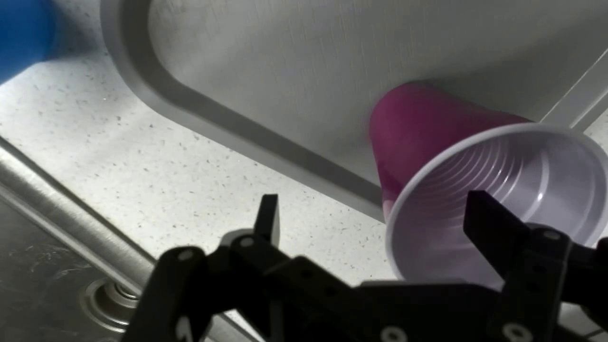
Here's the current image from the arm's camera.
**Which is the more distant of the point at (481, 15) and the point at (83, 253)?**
the point at (83, 253)

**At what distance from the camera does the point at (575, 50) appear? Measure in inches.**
9 inches

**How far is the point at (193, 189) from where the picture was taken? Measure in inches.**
11 inches

